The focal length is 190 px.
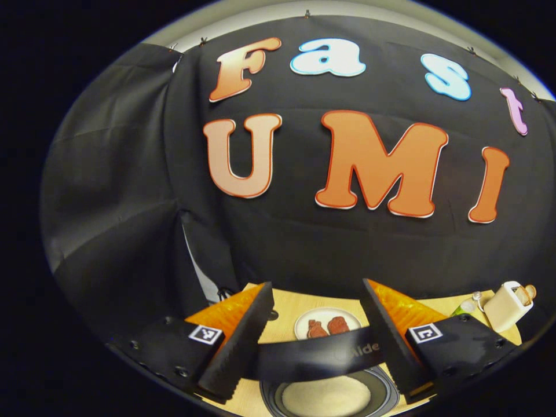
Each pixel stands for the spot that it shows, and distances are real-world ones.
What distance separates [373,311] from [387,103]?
0.544m

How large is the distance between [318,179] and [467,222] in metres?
0.548

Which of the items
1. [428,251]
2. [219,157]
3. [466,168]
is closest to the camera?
[466,168]

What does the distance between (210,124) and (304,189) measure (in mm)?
448

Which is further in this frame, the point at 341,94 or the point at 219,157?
the point at 219,157

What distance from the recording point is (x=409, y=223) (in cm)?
45.3

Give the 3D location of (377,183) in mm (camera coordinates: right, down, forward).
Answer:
(270, -81, 449)

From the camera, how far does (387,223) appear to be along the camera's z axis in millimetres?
479

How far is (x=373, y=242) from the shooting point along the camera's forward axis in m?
0.513

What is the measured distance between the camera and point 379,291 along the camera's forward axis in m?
0.112

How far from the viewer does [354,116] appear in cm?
40.9

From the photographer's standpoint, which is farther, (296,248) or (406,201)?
(296,248)

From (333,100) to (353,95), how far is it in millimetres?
60

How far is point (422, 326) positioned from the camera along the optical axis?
0.053 metres

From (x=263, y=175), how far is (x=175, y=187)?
464mm

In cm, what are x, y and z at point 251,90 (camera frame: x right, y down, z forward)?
(-10.9, -43.5, 48.9)

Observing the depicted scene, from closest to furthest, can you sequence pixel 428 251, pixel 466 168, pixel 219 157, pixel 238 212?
pixel 466 168
pixel 428 251
pixel 219 157
pixel 238 212

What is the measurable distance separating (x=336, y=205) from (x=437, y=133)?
0.402 metres

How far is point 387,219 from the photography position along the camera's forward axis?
1.559 ft

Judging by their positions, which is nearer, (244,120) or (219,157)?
(244,120)

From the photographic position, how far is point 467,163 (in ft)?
1.055

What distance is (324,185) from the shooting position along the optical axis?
0.510m

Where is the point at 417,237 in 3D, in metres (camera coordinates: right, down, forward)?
(0.432, 0.104, 0.455)
